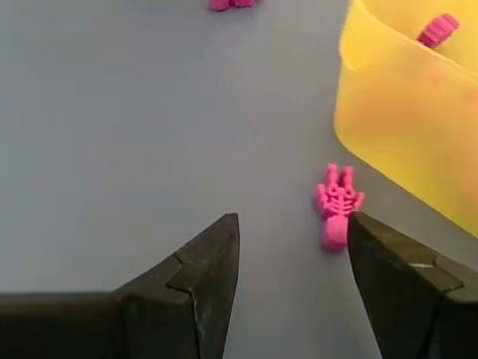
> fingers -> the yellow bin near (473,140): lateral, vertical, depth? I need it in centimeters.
right: 5 centimetres, up: 3 centimetres, forward: 0 centimetres
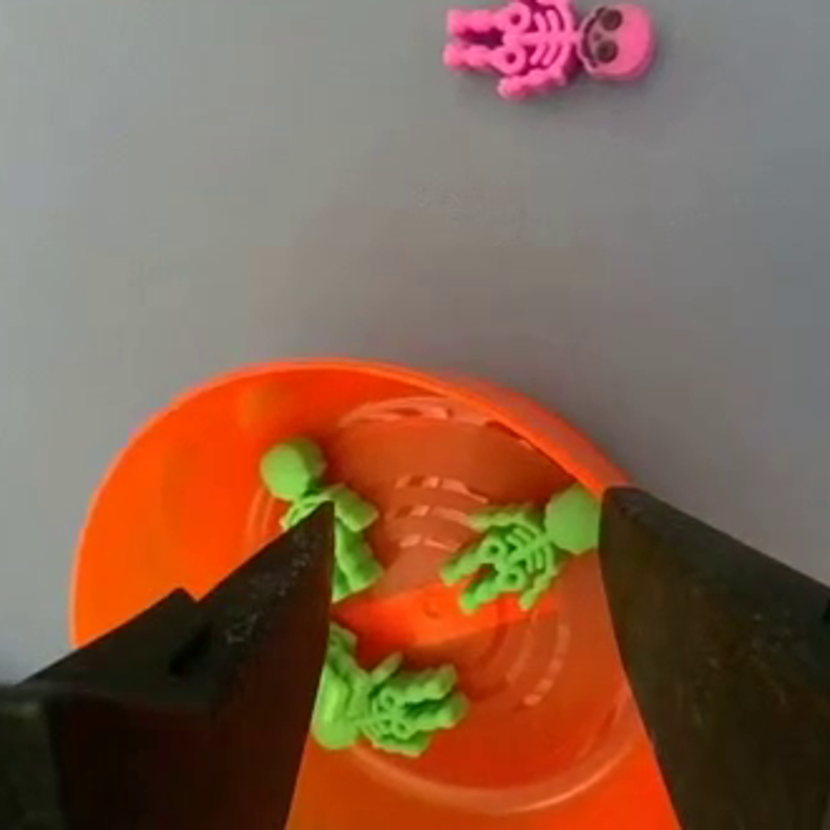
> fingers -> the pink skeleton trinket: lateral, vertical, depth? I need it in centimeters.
right: 1 centimetre, up: 6 centimetres, forward: 5 centimetres
